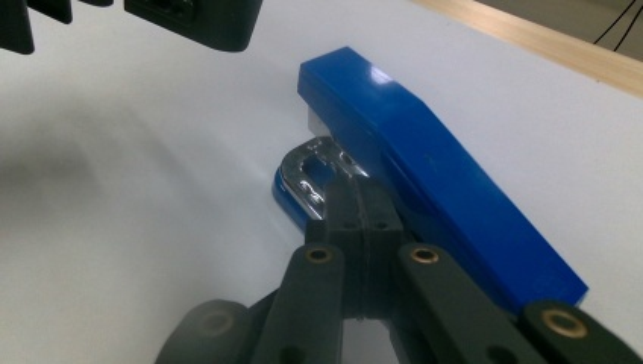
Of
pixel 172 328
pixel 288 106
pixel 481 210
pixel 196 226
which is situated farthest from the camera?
pixel 288 106

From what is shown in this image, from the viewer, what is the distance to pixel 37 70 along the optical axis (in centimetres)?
22.3

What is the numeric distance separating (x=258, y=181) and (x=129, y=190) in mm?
61

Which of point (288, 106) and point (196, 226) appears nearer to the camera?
point (196, 226)

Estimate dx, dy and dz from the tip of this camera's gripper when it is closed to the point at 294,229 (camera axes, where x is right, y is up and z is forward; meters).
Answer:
(-0.020, -0.014, 0.029)

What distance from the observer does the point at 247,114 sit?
0.19 m

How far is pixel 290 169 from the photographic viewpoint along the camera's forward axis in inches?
5.61

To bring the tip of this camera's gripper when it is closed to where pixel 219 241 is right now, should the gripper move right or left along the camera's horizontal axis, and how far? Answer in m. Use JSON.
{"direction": "left", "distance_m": 0.051}

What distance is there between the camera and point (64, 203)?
0.15 meters

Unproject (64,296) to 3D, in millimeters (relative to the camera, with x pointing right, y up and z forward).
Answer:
(-97, -43, 123)

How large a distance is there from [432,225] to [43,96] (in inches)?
9.54

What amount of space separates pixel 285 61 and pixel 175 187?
12.1 cm

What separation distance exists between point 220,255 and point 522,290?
0.344 ft

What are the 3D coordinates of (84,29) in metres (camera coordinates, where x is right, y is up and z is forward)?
(-0.189, 0.121, 0.261)

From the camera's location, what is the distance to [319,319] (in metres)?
0.04

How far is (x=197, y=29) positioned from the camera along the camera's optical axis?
107 mm

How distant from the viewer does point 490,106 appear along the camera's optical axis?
0.20 metres

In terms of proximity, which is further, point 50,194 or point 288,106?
point 288,106

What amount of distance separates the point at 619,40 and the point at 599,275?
1243mm

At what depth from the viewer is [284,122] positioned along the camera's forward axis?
187mm

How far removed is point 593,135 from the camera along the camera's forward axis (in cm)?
17.9

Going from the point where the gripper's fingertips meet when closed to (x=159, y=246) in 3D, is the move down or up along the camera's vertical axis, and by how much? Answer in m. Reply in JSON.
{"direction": "down", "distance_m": 0.021}

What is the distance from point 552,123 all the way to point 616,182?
0.04 meters

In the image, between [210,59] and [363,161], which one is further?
[210,59]

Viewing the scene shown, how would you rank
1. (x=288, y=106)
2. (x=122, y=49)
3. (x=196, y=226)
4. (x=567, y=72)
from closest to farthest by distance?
(x=196, y=226)
(x=288, y=106)
(x=567, y=72)
(x=122, y=49)

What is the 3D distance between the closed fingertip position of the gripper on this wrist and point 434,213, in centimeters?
3.0

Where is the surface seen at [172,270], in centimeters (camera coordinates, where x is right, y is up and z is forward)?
(-5.9, -3.5, 13.0)
